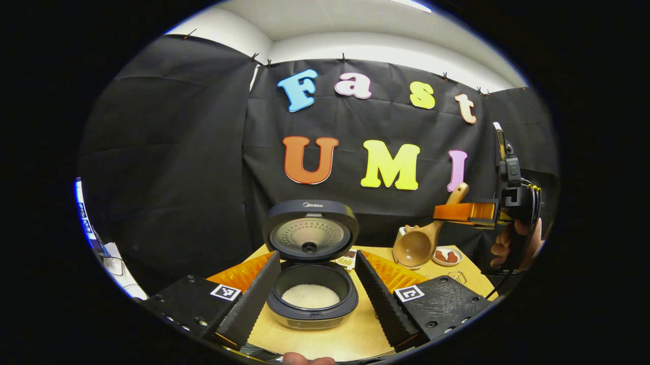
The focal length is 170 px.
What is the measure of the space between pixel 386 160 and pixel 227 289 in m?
0.936

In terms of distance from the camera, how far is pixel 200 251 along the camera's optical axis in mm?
624

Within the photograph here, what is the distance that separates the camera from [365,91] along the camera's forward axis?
0.823 meters

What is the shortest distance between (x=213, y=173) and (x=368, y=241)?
99.5 cm

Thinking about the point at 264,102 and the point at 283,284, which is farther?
the point at 264,102

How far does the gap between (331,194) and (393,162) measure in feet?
1.372

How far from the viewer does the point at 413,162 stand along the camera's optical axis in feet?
2.784

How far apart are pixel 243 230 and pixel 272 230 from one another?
2.468 feet

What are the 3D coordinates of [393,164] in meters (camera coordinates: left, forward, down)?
(-0.404, 0.869, -0.128)

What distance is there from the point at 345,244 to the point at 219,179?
760 mm

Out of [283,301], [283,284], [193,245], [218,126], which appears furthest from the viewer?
[218,126]

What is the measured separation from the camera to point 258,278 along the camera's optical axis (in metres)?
0.091

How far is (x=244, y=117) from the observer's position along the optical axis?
84.7 centimetres

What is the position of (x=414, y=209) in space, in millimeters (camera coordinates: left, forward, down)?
(-542, 854, 175)

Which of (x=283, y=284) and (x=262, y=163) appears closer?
(x=283, y=284)

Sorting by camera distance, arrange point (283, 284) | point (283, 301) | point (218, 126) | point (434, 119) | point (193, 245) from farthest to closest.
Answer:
point (434, 119)
point (218, 126)
point (193, 245)
point (283, 284)
point (283, 301)

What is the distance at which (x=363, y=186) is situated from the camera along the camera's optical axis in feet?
2.926

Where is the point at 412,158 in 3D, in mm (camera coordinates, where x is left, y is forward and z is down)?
(-526, 848, -170)

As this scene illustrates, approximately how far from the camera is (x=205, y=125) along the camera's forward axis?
635mm

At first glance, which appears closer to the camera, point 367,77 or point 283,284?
point 283,284

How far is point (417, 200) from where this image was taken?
85.0 cm

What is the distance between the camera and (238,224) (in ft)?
2.873

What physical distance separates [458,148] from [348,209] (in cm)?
99.8
